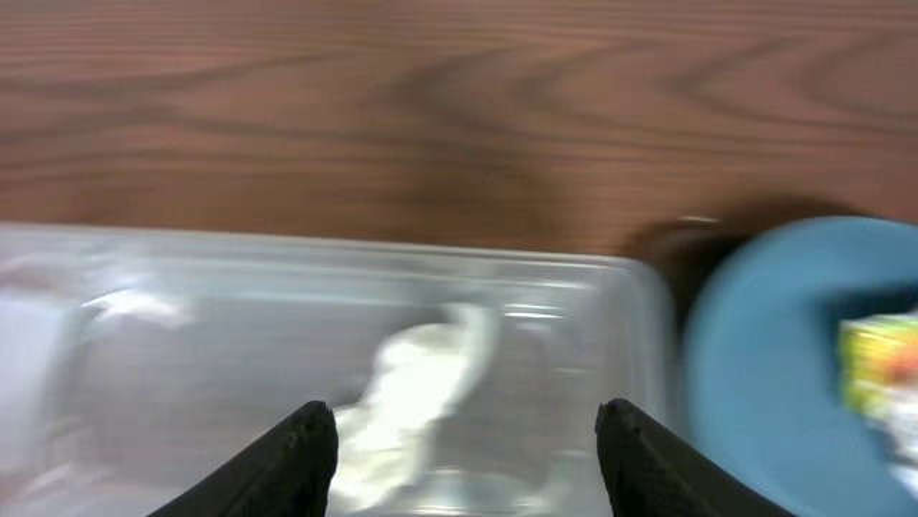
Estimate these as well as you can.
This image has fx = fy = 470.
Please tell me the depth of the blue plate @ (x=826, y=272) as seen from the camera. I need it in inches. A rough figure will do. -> Close to 11 inches.
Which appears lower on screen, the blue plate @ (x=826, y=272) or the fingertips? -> The fingertips are lower in the picture.
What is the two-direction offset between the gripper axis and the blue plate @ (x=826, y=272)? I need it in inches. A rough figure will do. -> Move the gripper 9 inches to the right and 2 inches down.
